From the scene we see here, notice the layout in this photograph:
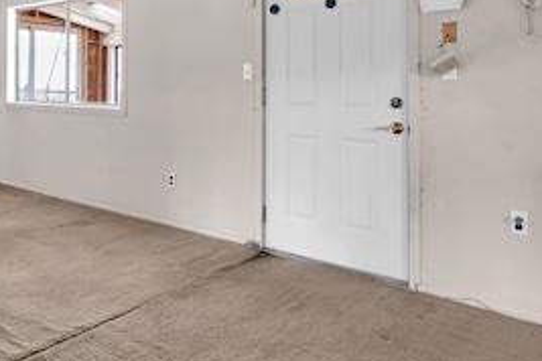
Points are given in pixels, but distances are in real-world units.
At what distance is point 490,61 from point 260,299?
179 cm

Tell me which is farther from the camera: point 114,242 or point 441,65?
point 114,242

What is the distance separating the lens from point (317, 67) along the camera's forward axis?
143 inches

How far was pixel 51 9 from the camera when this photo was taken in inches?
205

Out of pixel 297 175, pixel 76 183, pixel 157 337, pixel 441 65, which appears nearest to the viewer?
pixel 157 337

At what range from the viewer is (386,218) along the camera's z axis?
3549 mm

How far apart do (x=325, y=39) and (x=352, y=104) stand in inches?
18.2

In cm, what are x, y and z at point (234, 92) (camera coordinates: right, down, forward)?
(-29, -67, 397)

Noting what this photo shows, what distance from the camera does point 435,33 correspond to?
321 cm

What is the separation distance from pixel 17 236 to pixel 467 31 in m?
3.34

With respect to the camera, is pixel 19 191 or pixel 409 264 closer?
pixel 409 264

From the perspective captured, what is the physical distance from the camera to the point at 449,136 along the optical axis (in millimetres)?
3286

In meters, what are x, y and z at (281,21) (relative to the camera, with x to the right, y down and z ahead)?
(0.06, -1.13, 3.70)

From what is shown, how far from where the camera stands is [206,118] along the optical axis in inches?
163

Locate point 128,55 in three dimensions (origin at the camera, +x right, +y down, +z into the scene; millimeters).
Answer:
(-1247, -1096, 4419)

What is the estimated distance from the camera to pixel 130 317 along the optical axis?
2781 mm

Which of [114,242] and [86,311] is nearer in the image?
[86,311]

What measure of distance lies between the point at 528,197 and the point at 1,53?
5.12 meters

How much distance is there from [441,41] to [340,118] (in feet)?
2.47

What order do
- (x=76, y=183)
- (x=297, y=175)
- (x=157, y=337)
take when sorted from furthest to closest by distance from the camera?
(x=76, y=183) → (x=297, y=175) → (x=157, y=337)

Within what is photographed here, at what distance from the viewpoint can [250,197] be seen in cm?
403

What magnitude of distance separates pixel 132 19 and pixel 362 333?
3.01 meters

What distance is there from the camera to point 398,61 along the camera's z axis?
3.35 meters
